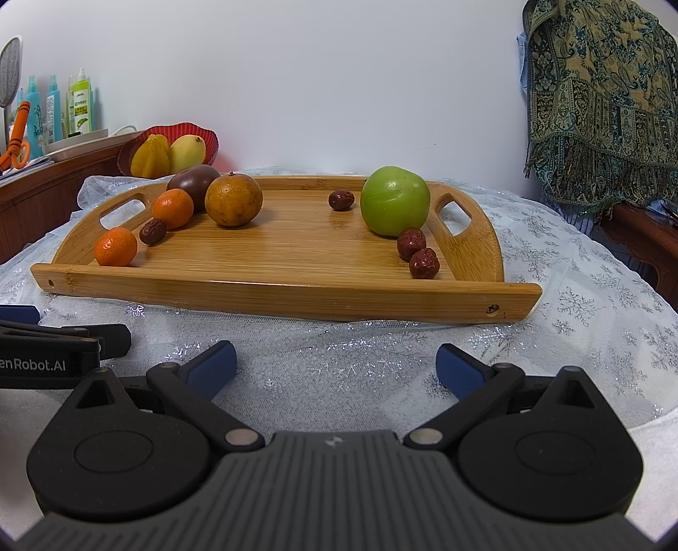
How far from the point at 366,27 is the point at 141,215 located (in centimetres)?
60.1

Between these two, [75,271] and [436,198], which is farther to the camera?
[436,198]

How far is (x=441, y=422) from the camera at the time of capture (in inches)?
2.37

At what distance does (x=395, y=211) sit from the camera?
9.39 inches

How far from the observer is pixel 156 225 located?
248 mm

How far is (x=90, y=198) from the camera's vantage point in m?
0.41

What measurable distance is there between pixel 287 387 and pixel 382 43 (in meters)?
0.70

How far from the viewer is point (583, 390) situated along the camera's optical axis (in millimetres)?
63

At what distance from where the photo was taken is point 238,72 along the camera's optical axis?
60.2 centimetres

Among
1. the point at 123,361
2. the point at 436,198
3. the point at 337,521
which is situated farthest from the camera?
the point at 436,198

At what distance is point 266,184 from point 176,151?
25.8cm

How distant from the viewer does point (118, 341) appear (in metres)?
0.14

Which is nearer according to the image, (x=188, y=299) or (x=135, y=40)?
(x=188, y=299)

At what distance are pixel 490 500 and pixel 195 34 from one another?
2.886ft

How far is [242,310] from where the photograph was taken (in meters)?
0.17

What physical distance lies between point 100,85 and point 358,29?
2.396 ft

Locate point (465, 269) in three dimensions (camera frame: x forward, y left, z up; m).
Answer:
(0.202, -0.087, 0.002)

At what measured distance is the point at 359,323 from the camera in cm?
17.0

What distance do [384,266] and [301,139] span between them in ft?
1.84

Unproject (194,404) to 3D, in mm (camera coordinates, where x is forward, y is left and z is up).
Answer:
(66, 34, -32)

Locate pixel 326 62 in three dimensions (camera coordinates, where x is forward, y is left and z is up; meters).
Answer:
(0.587, 0.022, 0.462)

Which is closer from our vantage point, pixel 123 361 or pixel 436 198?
pixel 123 361

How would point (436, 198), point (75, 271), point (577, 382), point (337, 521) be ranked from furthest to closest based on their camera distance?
point (436, 198) > point (75, 271) > point (577, 382) > point (337, 521)
